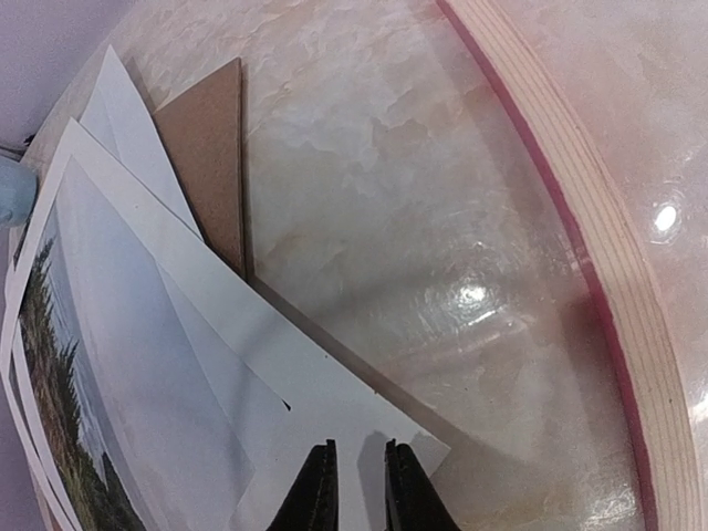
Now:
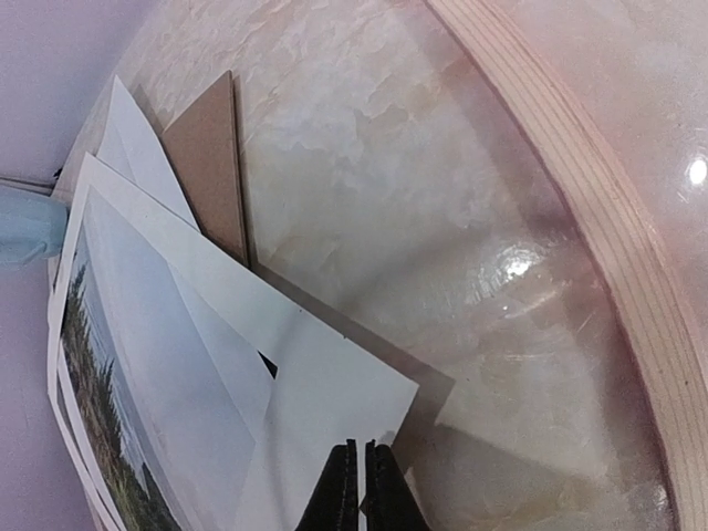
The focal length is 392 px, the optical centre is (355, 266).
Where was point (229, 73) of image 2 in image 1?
[238, 60]
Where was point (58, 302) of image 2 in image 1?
[19, 276]
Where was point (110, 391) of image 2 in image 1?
[70, 374]
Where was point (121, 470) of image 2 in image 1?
[76, 458]
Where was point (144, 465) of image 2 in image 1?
[104, 454]
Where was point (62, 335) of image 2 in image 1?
[21, 312]
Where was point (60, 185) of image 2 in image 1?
[31, 152]
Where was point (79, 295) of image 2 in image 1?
[43, 270]
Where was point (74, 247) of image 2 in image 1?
[45, 219]
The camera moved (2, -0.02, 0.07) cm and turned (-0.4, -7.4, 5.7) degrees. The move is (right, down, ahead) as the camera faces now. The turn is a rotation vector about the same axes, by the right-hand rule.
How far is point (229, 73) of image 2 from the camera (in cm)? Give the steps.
Match in image 1: (238, 60)
Lens distortion: too large to triangulate
Estimated depth ≈ 18.8 cm
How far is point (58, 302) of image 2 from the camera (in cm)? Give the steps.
Match in image 1: (19, 276)
Lens distortion: too large to triangulate
Estimated depth ≈ 34.4 cm
